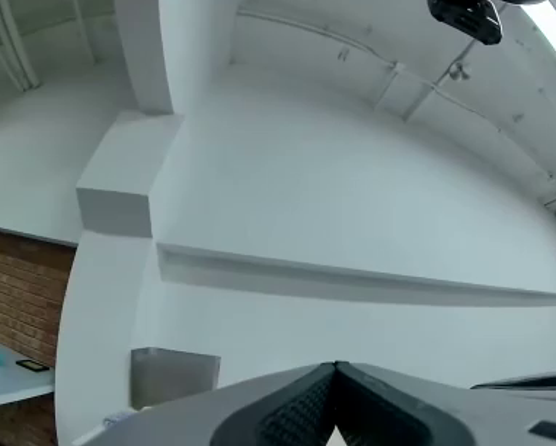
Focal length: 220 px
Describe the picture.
A wide-angle view looks up at a tall white wall and ceiling, with some brick at the left and a dark gripper at the bottom.
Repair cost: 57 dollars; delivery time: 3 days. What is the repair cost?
The repair cost is 57 dollars.
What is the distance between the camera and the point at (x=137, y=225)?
96.6 centimetres.
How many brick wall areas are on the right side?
None
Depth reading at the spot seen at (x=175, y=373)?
71.2 centimetres.
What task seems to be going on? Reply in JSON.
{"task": "unclear", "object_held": null}
